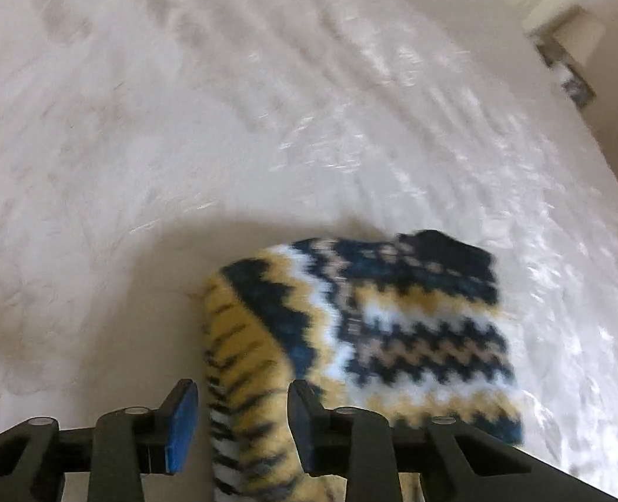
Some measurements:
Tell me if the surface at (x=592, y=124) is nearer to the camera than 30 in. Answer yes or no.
No

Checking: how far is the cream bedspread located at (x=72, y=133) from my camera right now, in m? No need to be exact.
0.20 m

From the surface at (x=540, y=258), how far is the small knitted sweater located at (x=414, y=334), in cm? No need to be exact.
28 cm

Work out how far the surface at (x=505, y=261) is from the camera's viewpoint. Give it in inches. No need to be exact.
15 in

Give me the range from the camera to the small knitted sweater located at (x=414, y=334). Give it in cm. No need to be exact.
25 cm

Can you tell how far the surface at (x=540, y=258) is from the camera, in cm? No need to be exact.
45 cm

